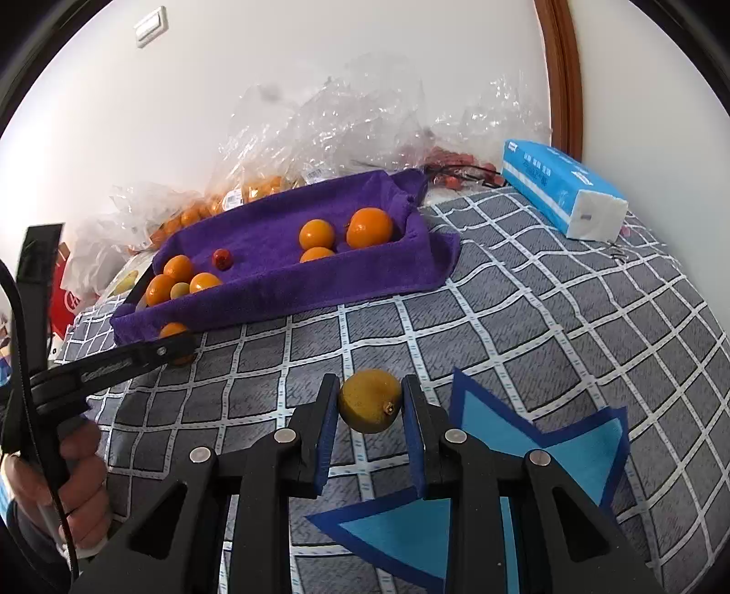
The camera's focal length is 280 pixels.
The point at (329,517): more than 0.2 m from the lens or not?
No.
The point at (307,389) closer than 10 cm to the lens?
No.
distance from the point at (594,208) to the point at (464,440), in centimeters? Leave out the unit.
25.6
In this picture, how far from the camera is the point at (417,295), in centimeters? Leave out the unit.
20.7
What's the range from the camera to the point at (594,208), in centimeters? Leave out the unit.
18.8
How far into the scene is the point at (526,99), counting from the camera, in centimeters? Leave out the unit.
36.9
